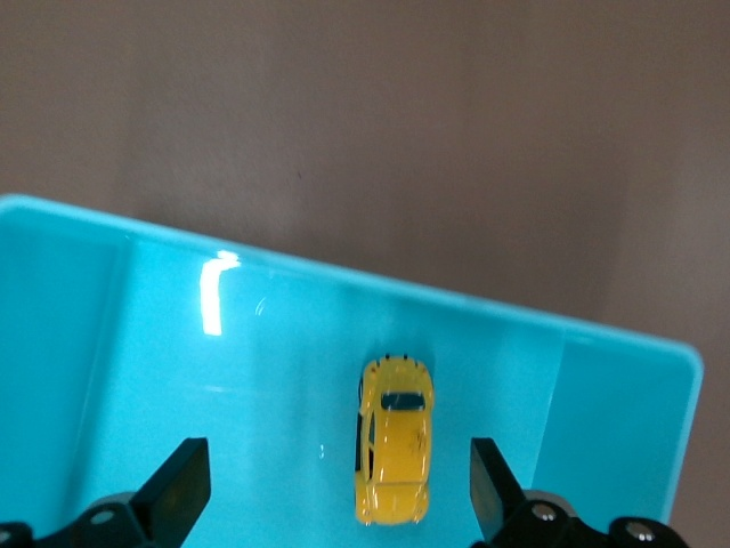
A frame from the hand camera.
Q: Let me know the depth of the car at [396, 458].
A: 24.4 centimeters.
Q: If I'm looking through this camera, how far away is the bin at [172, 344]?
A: Close to 26.3 centimeters.
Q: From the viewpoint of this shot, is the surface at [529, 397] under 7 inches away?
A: nope
